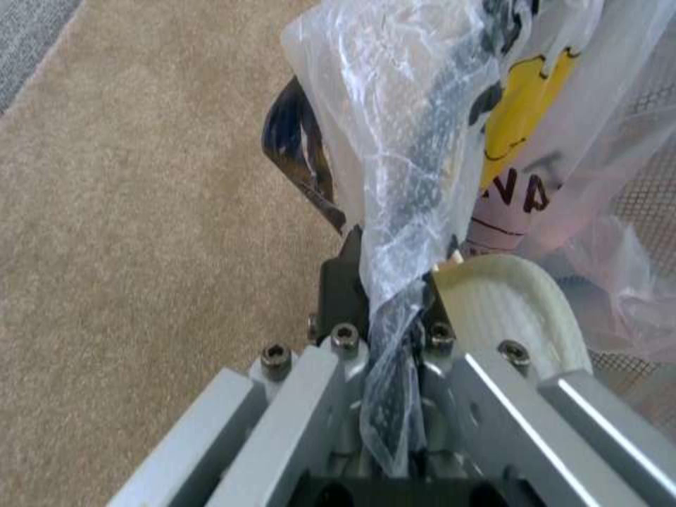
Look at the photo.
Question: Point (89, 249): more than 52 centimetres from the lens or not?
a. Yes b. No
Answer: b

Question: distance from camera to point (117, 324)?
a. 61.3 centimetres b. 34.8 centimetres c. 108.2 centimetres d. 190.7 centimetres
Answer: b

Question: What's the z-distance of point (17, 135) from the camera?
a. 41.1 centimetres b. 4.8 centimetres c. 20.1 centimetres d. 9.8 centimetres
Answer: a

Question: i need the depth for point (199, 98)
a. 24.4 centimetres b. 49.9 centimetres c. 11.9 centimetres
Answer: b

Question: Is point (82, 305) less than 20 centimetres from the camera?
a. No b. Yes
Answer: a

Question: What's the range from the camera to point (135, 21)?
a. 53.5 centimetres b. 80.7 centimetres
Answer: a

